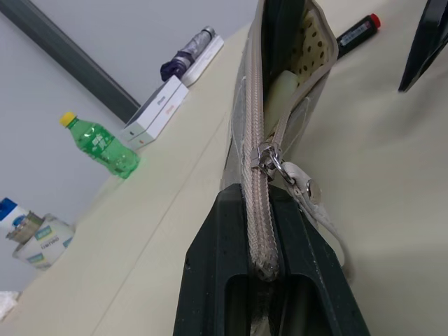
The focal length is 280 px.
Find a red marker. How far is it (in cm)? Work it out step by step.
Location: (356, 31)
Edges: (350, 28), (361, 43)
Size in pixels = sqrt((361 - 350)^2 + (43 - 28)^2) = 19 px
Actual size ≈ 1.9 cm
Depth = focal length * actual size / size in pixels = 280 * 1.9 / 19 = 28.0 cm
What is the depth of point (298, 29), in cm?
12.5
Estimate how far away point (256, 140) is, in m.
0.08
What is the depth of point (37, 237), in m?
0.47
